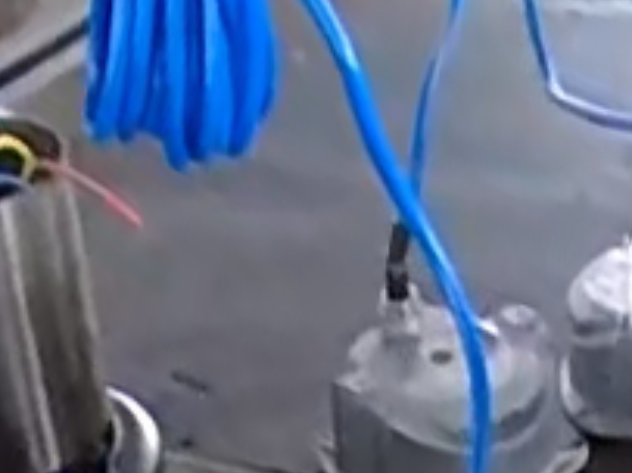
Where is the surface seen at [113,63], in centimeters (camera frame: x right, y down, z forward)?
(-8.0, -6.9, 71.7)

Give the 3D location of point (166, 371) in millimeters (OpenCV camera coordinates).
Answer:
(-92, 84, 1126)

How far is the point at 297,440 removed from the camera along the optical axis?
104.6 cm

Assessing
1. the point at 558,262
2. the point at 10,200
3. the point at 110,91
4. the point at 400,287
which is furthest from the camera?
the point at 558,262

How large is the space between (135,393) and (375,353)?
17.3 cm

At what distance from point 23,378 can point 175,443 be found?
0.132m

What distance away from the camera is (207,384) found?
3.613 ft

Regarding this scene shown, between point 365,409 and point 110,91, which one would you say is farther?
point 365,409

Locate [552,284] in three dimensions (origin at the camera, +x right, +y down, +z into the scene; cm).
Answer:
(16.9, 3.5, 126.6)

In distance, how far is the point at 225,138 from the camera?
0.716 m

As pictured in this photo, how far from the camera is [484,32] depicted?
1.416m

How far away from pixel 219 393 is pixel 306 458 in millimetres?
90

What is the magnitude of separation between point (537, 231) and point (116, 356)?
1.030 feet

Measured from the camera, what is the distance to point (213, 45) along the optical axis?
0.697 m

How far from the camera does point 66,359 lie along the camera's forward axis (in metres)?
0.973

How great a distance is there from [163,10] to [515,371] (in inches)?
14.00

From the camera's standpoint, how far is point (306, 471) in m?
1.020

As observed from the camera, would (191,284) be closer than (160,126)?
No

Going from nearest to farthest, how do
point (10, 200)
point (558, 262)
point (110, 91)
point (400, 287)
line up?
1. point (110, 91)
2. point (10, 200)
3. point (400, 287)
4. point (558, 262)

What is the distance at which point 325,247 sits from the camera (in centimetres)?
138.2

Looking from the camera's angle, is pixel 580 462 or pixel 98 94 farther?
pixel 580 462

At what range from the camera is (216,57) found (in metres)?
0.699

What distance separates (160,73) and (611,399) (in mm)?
418
